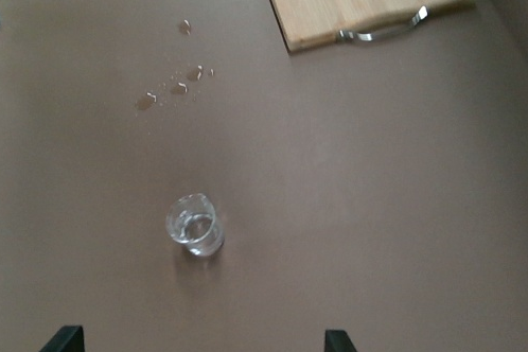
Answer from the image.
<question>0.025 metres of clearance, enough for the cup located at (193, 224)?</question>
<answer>no</answer>
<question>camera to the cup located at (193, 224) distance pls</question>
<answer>0.452 metres</answer>
